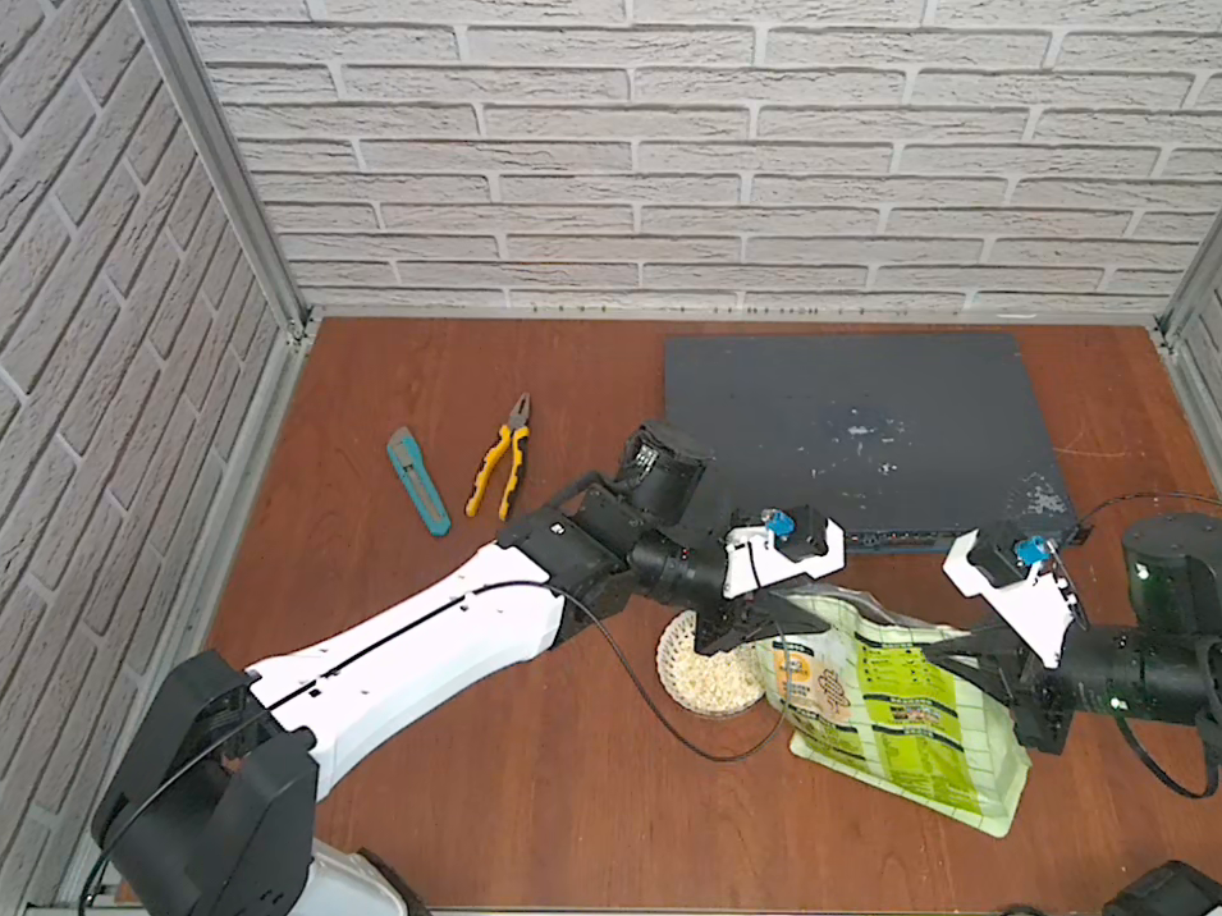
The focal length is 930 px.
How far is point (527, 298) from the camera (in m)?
1.257
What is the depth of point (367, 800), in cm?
85.0
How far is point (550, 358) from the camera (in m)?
1.191
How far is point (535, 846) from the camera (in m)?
0.826
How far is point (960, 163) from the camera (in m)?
1.094
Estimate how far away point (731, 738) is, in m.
0.884
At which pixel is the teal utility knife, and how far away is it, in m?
(403, 447), 1.084 m
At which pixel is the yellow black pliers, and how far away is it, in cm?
(513, 433), 109.2 cm
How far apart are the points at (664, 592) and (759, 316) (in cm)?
66.0
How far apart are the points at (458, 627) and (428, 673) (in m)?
0.032
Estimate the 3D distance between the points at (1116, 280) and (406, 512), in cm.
94.7
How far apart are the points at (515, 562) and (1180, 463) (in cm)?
86.3
